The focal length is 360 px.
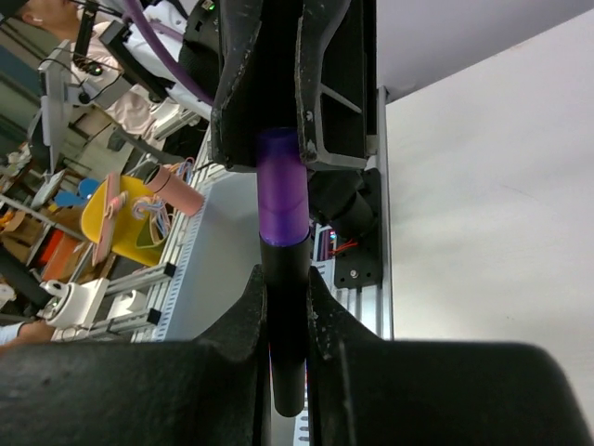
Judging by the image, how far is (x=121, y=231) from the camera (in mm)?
1562

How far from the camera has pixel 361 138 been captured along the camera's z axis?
0.466 feet

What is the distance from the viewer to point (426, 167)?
529 mm

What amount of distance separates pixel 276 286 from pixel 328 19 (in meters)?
0.081

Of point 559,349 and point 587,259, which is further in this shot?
point 587,259

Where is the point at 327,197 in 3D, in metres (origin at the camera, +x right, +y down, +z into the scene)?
(0.039, -0.032, 0.438)

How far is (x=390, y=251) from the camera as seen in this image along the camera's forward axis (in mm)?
494

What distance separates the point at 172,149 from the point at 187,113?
41.6cm

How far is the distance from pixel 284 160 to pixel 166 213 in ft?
5.267

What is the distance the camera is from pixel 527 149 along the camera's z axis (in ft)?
1.457

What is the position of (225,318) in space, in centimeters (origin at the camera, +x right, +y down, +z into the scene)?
(-1.7, 2.4, 9.1)

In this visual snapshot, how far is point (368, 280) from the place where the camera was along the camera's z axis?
47.4 centimetres

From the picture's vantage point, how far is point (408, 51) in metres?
0.630

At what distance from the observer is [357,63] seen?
5.51 inches

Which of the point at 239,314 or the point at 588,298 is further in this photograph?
the point at 588,298

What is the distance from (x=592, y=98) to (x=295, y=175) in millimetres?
506

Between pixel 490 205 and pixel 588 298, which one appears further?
pixel 490 205

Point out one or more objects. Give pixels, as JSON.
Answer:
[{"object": "black pen", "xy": [285, 317]}]
